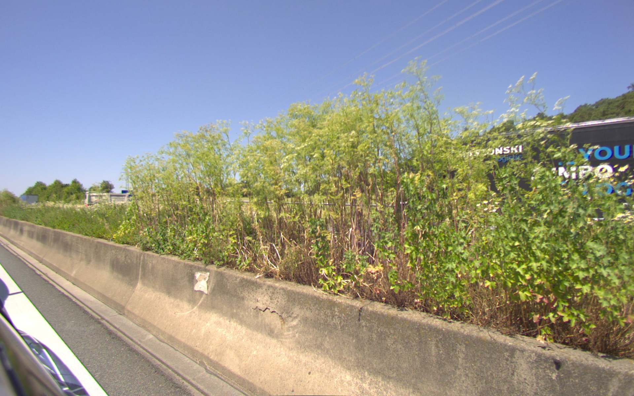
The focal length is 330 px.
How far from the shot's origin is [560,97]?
2.10 m

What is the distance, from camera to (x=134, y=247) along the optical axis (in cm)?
516

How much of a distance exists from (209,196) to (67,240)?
17.9ft

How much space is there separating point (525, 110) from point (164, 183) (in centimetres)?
457

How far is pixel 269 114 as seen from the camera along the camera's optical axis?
378 cm

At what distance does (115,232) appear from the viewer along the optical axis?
20.0 ft

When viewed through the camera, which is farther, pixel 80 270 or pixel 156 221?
pixel 80 270

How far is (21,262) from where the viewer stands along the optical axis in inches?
340

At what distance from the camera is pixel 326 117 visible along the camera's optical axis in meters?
3.66

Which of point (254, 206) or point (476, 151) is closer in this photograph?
point (476, 151)

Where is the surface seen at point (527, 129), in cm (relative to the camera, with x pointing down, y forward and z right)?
(-44, 222, 146)

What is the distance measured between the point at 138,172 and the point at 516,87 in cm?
479

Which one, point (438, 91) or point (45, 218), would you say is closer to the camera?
point (438, 91)

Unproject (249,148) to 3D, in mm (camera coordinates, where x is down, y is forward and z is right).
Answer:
(-491, 3480, -660)

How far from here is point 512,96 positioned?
7.47 ft

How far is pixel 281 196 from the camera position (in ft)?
10.6

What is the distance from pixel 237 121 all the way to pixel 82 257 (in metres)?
4.86

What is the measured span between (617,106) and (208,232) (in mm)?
103942

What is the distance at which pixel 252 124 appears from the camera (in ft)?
13.6

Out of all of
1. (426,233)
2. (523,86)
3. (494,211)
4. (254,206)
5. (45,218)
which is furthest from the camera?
(45,218)

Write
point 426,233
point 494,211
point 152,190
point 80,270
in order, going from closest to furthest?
1. point 494,211
2. point 426,233
3. point 152,190
4. point 80,270

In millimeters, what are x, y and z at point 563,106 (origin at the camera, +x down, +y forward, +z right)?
(-570, 2125, 1619)

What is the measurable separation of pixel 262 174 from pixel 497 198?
2.06 m
